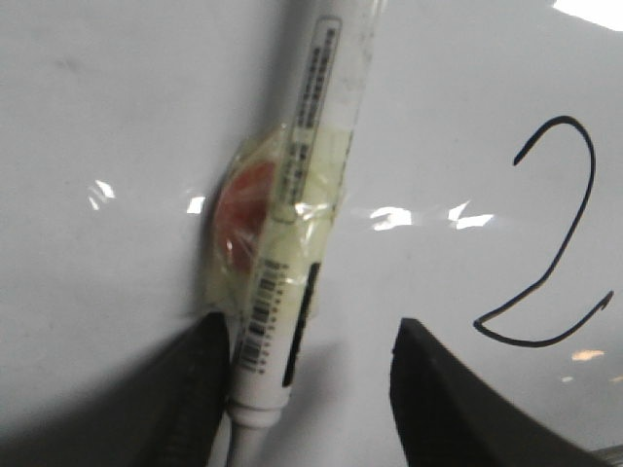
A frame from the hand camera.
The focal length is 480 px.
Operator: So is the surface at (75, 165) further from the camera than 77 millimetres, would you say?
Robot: Yep
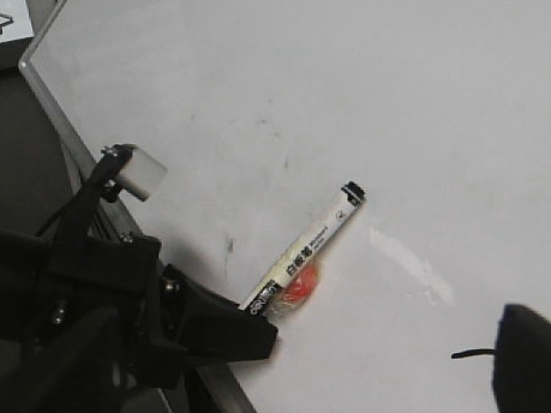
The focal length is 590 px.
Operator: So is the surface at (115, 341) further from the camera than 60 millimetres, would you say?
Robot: Yep
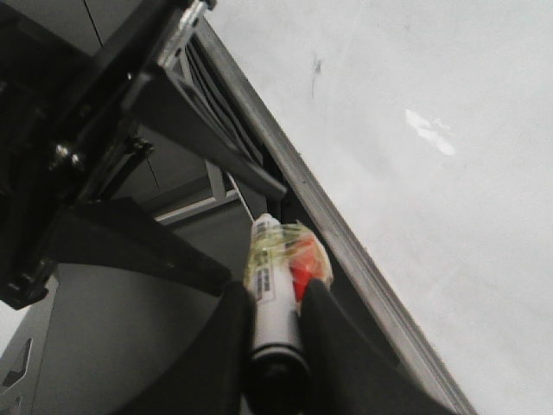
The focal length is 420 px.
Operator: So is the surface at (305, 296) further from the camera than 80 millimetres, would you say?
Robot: Yep
